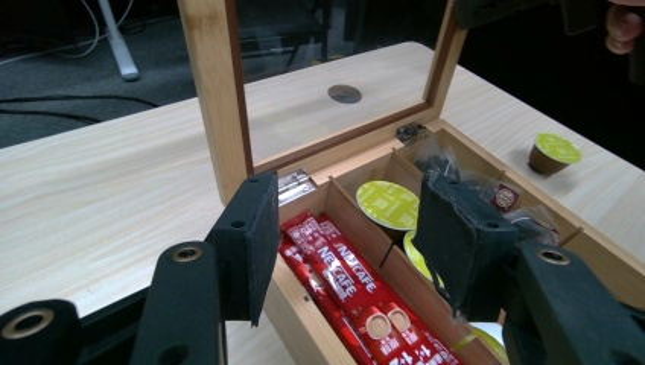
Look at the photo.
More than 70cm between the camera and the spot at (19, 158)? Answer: no
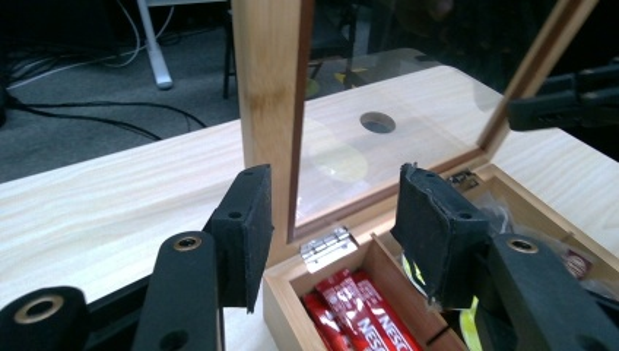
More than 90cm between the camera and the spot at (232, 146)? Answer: no
